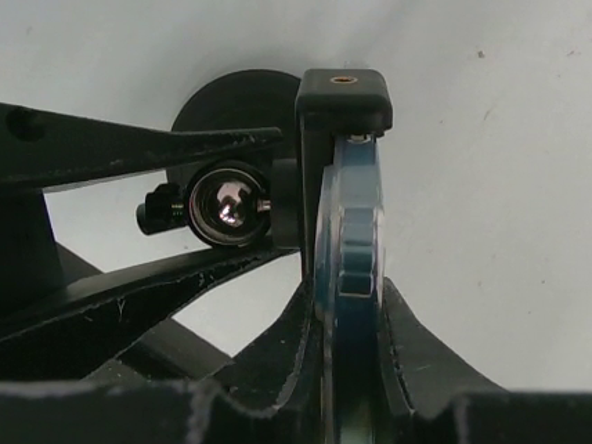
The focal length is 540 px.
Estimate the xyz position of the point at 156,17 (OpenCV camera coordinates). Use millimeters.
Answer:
(-79, -118, 322)

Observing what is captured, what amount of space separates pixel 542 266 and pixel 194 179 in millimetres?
258

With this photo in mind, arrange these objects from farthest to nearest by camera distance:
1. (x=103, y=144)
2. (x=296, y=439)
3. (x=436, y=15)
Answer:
(x=436, y=15) → (x=103, y=144) → (x=296, y=439)

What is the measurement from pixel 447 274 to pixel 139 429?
1.075 ft

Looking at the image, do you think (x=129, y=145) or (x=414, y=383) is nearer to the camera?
(x=414, y=383)

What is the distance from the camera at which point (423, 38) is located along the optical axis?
31.7 centimetres

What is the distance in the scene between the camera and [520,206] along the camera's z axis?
33.3 centimetres

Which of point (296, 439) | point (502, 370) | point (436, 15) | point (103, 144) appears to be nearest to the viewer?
point (296, 439)

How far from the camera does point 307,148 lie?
15.6 cm

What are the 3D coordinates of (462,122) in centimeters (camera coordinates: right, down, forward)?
(10.2, -6.1, 32.5)

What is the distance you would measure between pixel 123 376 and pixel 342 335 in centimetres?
27.6

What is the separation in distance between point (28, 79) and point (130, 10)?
0.237ft

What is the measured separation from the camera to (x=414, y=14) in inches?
12.41

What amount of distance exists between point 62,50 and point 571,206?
0.32 meters

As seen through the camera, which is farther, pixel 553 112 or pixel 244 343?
pixel 244 343

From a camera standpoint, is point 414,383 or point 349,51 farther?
point 349,51

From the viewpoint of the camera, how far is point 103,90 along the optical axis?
33.1cm

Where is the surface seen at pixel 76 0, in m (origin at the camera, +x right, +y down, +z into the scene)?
(-0.124, -0.126, 0.323)

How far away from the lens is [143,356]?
1.148 feet

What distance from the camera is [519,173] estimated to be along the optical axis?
32.9 centimetres

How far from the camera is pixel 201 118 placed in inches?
12.74

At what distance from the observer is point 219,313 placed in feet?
1.16

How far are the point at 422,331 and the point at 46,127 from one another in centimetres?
10.4
